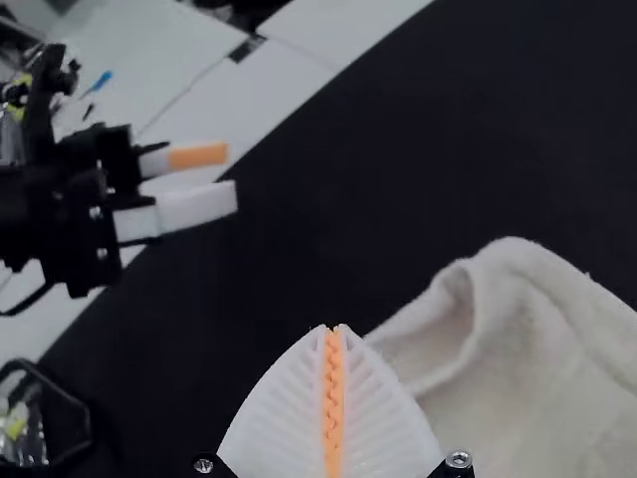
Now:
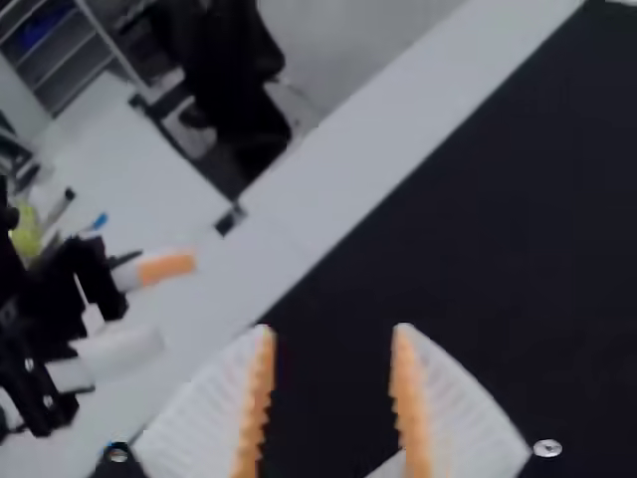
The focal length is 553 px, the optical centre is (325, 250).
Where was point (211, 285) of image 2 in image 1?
[221, 110]
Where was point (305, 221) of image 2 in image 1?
[334, 36]
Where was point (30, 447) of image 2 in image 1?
[5, 326]
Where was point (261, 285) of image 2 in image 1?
[281, 100]
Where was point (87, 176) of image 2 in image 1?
[93, 46]
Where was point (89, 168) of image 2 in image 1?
[95, 38]
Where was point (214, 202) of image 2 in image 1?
[228, 37]
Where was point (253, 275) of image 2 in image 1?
[272, 92]
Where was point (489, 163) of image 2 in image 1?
out of view
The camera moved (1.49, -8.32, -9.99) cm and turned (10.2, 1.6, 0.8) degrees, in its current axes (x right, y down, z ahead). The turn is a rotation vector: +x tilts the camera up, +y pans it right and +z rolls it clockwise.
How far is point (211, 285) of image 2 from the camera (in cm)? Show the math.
In image 1: (221, 110)
Lens distortion: too large to triangulate
Depth ≈ 63.0 cm
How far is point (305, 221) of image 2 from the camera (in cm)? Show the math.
In image 1: (334, 36)
Lens distortion: too large to triangulate
Depth ≈ 62.2 cm
